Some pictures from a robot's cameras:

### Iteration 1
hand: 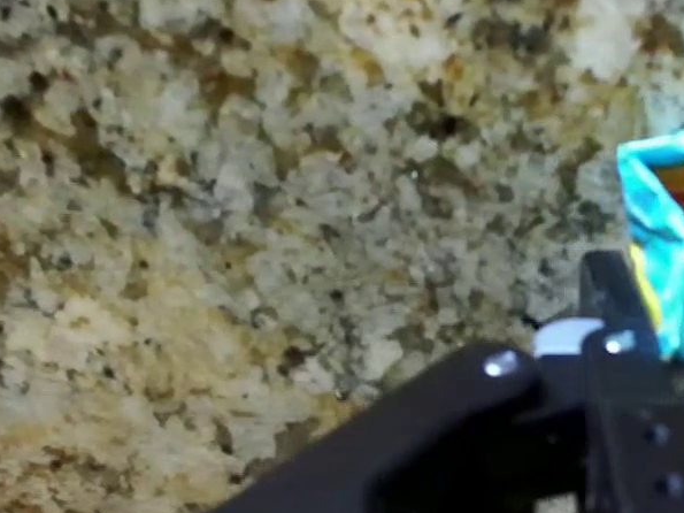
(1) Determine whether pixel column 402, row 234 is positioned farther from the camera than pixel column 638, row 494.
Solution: Yes
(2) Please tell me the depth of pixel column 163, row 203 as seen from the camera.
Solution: Maybe 20.1 cm.

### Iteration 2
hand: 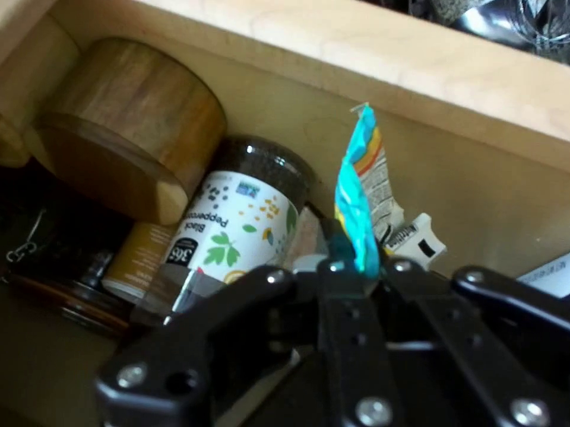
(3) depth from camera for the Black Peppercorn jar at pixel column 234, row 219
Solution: Maybe 24.1 cm.
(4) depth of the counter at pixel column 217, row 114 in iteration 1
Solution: Roughly 18.7 cm from the viewpoint.

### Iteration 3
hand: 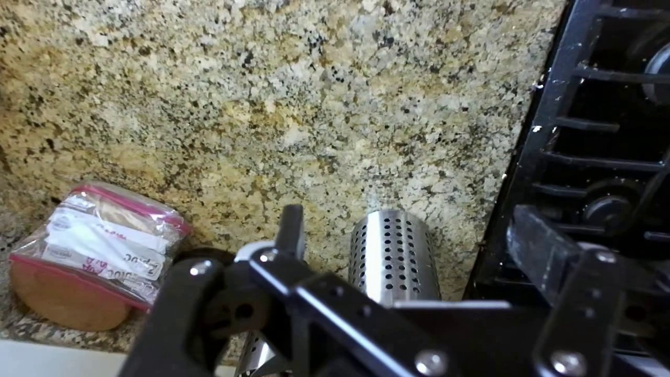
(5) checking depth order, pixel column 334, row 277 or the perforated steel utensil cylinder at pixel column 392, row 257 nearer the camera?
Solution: Pixel column 334, row 277, by the look of it.
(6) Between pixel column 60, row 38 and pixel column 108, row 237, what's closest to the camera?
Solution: Pixel column 60, row 38 is closest.

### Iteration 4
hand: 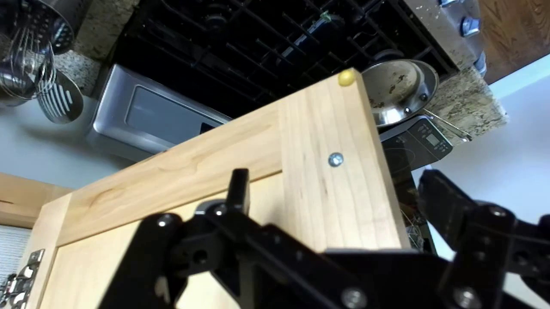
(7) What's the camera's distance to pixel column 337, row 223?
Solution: Its depth is about 15.8 cm.
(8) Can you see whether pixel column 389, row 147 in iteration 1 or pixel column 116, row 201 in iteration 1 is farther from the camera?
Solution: I think pixel column 116, row 201 in iteration 1.
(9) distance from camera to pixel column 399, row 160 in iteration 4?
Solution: That's 121.9 cm.
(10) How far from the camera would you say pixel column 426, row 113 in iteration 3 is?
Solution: 47.2 cm from the camera.
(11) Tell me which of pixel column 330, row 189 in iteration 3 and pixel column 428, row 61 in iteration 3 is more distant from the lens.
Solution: Farther: pixel column 330, row 189 in iteration 3
